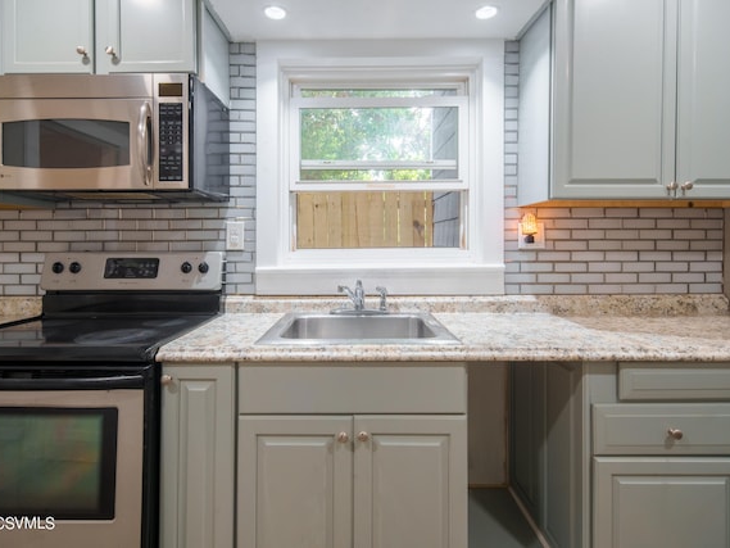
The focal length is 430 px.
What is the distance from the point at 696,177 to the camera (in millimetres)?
1660

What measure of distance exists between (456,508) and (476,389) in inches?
33.7

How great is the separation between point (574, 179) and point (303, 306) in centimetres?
122

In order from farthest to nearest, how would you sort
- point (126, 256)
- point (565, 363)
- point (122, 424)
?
point (126, 256) → point (565, 363) → point (122, 424)

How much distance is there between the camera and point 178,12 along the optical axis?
5.17ft

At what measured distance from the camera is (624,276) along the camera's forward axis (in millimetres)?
2024

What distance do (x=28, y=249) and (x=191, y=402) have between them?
131 cm

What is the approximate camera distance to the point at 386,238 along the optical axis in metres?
2.14

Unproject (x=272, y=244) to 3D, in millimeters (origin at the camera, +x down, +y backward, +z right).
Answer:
(-136, -1976, -428)

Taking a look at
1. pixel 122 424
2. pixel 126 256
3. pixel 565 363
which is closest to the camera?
pixel 122 424

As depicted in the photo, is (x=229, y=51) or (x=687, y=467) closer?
(x=687, y=467)

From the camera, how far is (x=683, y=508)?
4.35 feet

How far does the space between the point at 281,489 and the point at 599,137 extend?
1658 mm

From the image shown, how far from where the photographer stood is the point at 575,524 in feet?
4.61

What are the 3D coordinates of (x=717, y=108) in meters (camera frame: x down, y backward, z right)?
(-0.62, -1.65, 1.32)

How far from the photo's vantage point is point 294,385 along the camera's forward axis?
1.28m

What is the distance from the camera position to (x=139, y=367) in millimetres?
1233

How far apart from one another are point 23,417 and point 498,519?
179 cm

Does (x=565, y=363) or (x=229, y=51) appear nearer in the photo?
(x=565, y=363)

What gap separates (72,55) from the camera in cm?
158

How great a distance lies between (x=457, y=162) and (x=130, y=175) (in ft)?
4.61

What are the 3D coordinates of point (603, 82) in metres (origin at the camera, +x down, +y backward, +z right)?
(-0.71, -1.64, 0.89)
